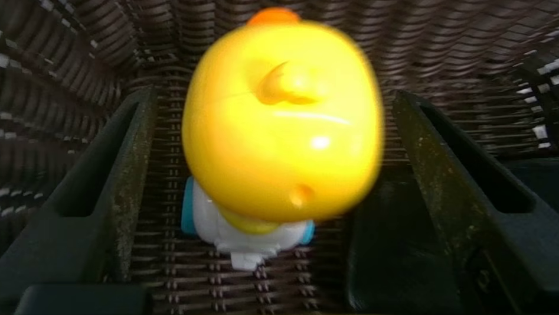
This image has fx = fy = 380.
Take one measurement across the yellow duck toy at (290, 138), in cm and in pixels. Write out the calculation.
Actual span: about 4.6 cm
Edge pixels: (182, 138), (383, 139)
Span in pixels = sqrt((383 - 182)^2 + (139 - 138)^2) = 201 px
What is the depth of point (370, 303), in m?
0.16
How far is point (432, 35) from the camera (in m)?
0.19
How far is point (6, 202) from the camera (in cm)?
11.7
